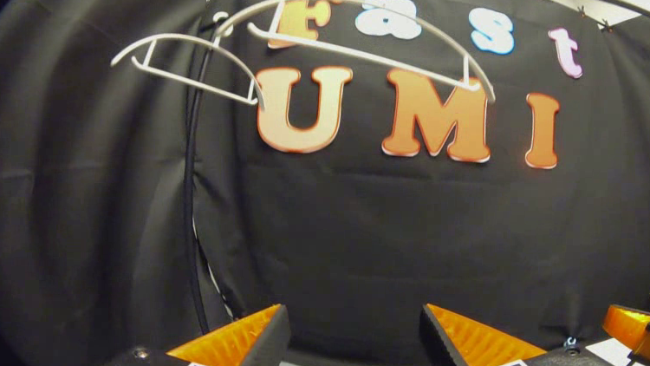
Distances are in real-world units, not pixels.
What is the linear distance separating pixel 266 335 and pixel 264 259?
0.849 meters

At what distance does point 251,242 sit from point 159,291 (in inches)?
15.41

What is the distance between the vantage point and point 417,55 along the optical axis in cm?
77.0

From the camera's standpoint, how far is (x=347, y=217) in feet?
2.807

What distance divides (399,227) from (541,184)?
52.4cm

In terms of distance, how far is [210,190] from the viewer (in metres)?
0.927

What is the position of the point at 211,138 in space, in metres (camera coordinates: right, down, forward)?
(-0.407, -0.176, 0.914)

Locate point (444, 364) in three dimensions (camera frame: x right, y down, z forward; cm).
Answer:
(4.9, 9.2, 8.9)

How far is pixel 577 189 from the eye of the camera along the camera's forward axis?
0.705m

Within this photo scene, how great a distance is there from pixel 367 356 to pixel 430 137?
984 millimetres

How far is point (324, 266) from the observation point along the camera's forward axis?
888mm

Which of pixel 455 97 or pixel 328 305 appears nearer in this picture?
pixel 455 97

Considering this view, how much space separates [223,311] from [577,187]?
1.426 m

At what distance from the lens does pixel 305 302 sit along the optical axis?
36.02 inches

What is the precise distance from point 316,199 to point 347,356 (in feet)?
2.458

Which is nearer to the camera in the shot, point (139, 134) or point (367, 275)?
point (139, 134)

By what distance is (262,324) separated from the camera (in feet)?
0.417

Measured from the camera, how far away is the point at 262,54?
82.9 cm

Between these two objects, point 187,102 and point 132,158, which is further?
point 187,102

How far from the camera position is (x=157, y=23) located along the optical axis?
0.654m

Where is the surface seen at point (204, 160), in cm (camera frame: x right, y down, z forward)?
(-42.4, -8.9, 90.7)
